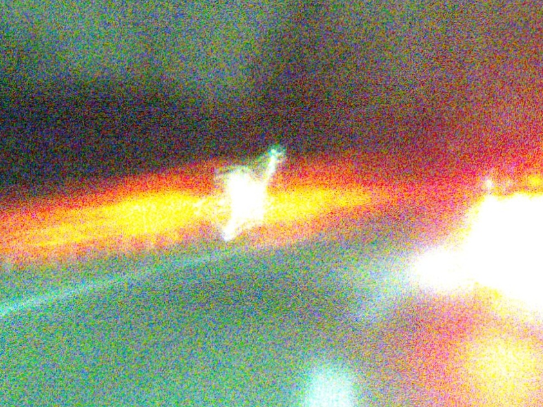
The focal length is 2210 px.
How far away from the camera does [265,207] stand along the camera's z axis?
47.3 metres

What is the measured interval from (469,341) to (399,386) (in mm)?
4011

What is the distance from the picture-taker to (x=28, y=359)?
1875 centimetres

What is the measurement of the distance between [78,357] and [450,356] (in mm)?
3299

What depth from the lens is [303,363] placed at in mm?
18667

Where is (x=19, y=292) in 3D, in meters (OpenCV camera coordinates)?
(-3.01, 1.06, 26.24)

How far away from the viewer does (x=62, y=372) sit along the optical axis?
673 inches

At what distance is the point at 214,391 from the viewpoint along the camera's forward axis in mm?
15873

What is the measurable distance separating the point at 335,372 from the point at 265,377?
2.24ft

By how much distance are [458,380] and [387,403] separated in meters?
1.62

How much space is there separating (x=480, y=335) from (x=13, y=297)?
6.62 metres

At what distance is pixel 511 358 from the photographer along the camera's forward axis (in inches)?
794

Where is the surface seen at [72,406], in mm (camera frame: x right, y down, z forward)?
(-1328, 1343, 14684)

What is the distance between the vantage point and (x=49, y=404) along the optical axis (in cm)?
1487

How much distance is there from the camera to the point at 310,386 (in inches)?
633

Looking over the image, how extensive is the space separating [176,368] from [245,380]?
3.52 feet

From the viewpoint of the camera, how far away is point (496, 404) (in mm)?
15179

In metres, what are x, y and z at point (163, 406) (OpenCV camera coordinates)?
(-0.71, 1.33, 14.54)
